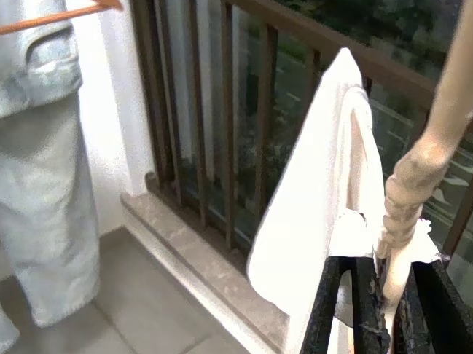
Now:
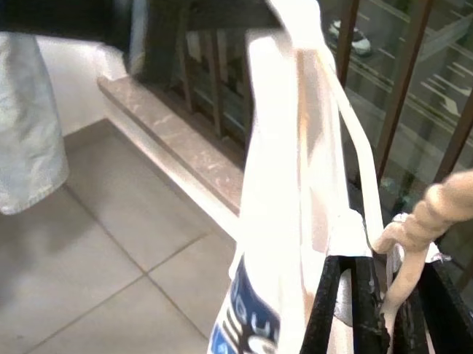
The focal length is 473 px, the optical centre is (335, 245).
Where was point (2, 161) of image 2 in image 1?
[45, 282]
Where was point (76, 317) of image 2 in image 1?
out of view
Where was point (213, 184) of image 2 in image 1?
[221, 292]
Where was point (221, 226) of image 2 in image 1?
[227, 329]
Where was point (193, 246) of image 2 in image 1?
[199, 346]
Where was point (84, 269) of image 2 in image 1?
out of view
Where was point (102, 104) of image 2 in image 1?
[122, 215]
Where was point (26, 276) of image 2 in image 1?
out of view
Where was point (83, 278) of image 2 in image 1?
out of view
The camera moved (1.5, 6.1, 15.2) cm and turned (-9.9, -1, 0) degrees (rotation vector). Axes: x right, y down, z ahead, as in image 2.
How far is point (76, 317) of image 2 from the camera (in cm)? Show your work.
In image 1: out of view, so can't triangulate
Estimated depth ≈ 132.9 cm
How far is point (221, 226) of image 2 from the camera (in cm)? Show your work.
In image 1: (227, 329)
Lens distortion: small
Without the rotation = (227, 329) rotated by (9.9, 1, 0) degrees = (237, 246)
Shift in y = 246 − 226 = 20 px
Pixels from centre = 246 − 245 = 1 px
Depth = (focal length × move down − pixels from centre × move ahead) / shift = (473 × 6.1 − 1 × 15.2) / 20 = (2885.3 − 15.2) / 20 = 2870.1 / 20 = 143.5 cm
